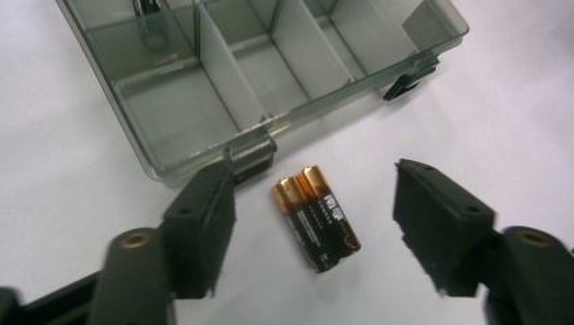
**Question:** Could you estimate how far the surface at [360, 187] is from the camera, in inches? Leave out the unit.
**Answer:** 6.9

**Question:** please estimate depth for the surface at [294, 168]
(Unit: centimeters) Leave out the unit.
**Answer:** 16.6

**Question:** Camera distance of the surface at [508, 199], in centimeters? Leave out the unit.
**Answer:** 20.5

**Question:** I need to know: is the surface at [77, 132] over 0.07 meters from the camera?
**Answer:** yes

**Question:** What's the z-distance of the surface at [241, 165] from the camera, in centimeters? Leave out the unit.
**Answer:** 12.9

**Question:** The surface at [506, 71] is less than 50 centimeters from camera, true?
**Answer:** yes

